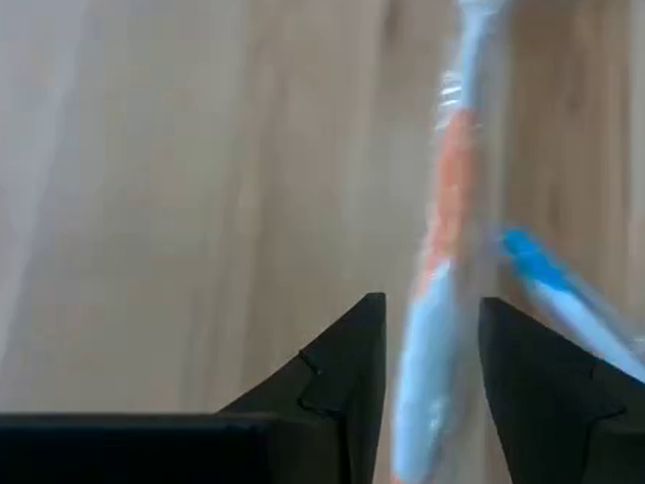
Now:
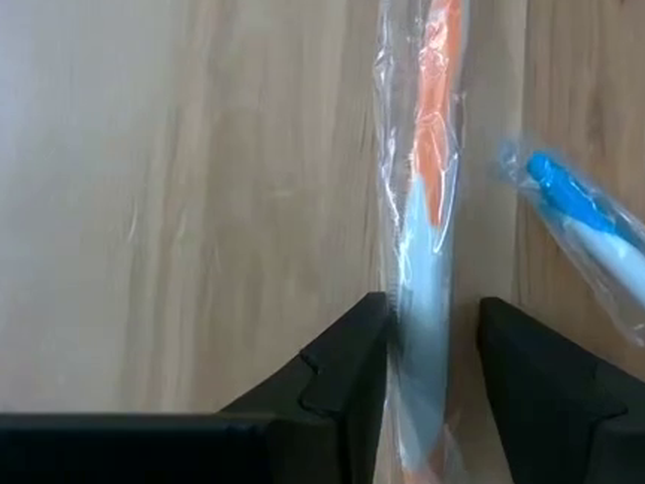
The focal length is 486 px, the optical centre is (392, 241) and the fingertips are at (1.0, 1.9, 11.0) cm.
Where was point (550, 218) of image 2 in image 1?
[521, 277]
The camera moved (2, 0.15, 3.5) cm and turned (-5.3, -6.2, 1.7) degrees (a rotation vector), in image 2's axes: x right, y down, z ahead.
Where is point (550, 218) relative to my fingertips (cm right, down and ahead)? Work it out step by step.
Match in image 1: (521, 277)
Lens distortion: small
Without the rotation = (521, 277) rotated by (5.3, 6.2, -1.7) degrees = (579, 228)
Shift in x = 579 - 550 = 29 px
Pixels from centre = 579 - 392 = 187 px
Depth = (focal length × move right - pixels from centre × move ahead) / shift = (486 × 2 - 187 × 3.5) / 29 = (972 - 654.5) / 29 = 317.5 / 29 = 10.9 cm
Right of the camera = (x - centre x) × depth / focal length = (550 - 392) × 10.9 / 486 = 3.5 cm
Down from the camera = (y - centre y) × depth / focal length = (218 - 241) × 10.9 / 486 = -0.5 cm
Offset = (right, down, depth) - fingertips = (3.5, -0.5, 10.9) - (1.0, 1.9, 11.0) = (2.5, -2.4, -0.1) cm
Would the fingertips close on that exact spot? no
